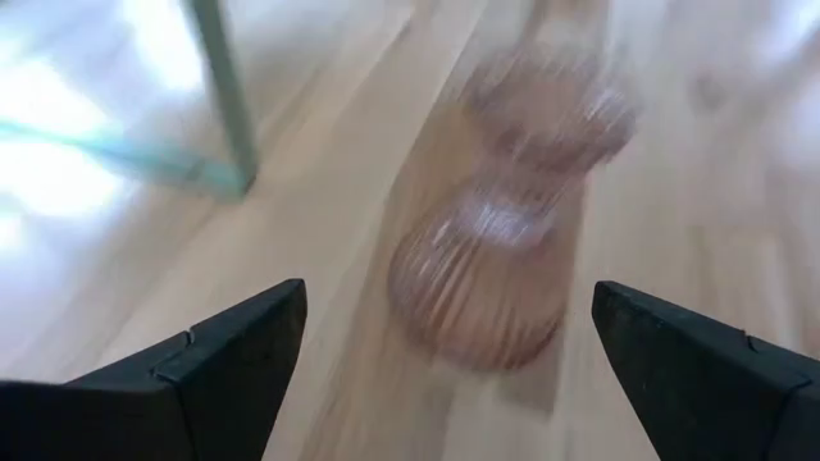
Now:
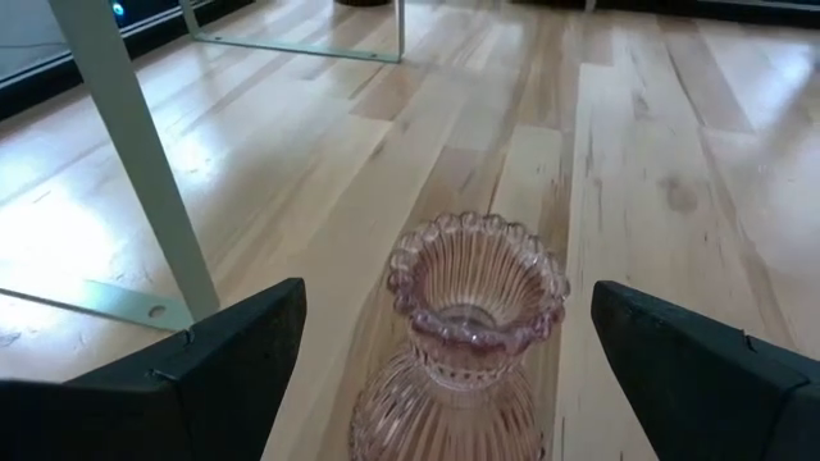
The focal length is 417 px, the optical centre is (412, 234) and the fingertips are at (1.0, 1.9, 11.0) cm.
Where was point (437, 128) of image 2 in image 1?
[466, 11]
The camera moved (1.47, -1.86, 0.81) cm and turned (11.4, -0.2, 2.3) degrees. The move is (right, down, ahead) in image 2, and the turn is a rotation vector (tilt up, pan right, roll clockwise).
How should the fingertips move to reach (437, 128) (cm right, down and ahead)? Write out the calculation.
In image 1: (466, 11)
Lens distortion: small, but the parallax is too slight for a reliable depth
Depth by eye ≈ 30.9 cm
Right of the camera = (x - centre x) * depth / focal length = (437 - 412) * 30.9 / 417 = 1.9 cm
Down from the camera = (y - centre y) * depth / focal length = (128 - 234) * 30.9 / 417 = -7.9 cm
From the fingertips = (right, down, depth) - fingertips = (1.9, -7.9, 30.9) - (1.0, 1.9, 11.0) = (0.9, -9.8, 19.9) cm
Between the fingers? no
